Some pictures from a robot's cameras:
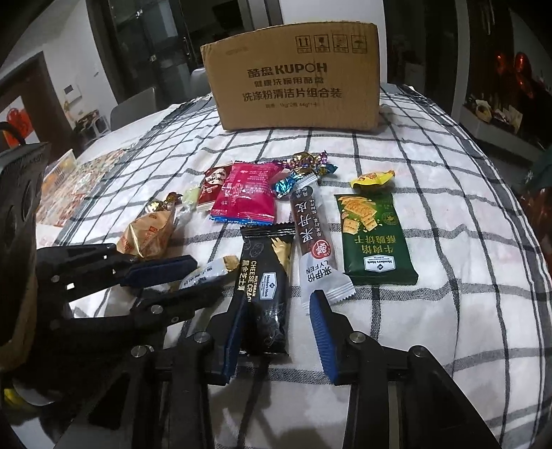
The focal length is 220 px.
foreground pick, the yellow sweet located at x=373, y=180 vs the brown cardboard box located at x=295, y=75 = The yellow sweet
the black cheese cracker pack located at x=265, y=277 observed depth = 134mm
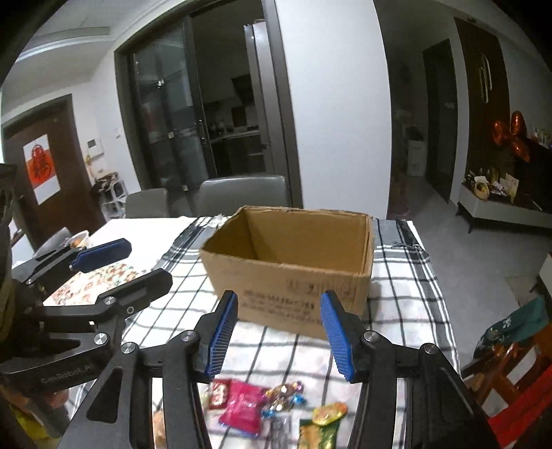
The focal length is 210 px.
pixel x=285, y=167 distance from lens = 1445mm
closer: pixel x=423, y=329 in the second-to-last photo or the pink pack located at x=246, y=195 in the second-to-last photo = Pixel x=423, y=329 in the second-to-last photo
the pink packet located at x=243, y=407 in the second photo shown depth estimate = 208mm
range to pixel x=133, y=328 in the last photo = 347mm
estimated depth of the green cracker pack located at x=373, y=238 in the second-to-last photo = 138mm
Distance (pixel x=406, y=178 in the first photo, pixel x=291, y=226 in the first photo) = 135mm
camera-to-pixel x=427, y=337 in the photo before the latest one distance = 94mm
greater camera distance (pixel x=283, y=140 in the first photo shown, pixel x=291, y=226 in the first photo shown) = Pixel x=283, y=140 in the first photo shown
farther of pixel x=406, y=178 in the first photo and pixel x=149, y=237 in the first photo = Pixel x=406, y=178 in the first photo
